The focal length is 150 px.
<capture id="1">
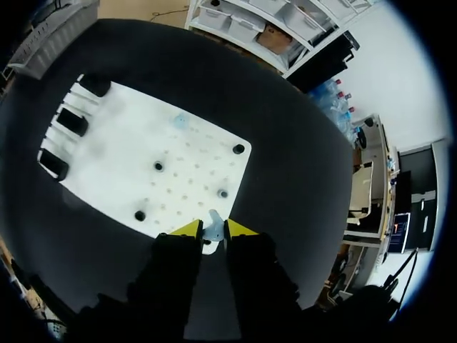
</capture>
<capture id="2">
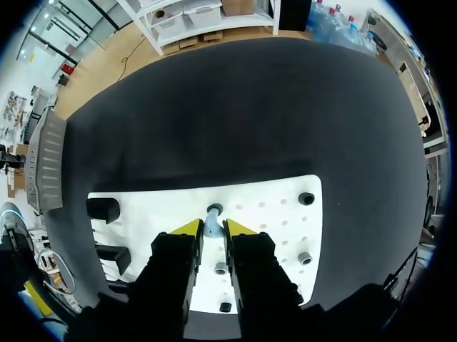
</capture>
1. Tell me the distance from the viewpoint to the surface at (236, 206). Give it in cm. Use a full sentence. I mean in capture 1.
Relative to the camera, the surface at (236, 206) sits at a depth of 19.4 centimeters.
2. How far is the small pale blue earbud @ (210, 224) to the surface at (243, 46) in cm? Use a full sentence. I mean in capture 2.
The actual distance between the small pale blue earbud @ (210, 224) and the surface at (243, 46) is close to 21.1 centimeters.
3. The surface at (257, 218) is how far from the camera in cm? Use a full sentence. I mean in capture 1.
Measured from the camera, the surface at (257, 218) is 20.2 centimeters away.
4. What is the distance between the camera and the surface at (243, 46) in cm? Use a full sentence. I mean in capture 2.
The camera sees the surface at (243, 46) at a depth of 15.3 centimeters.
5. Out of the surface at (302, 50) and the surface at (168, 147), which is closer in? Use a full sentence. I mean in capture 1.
Looking at the surface at (302, 50) and the surface at (168, 147), what sits nearer the lens is the surface at (168, 147).
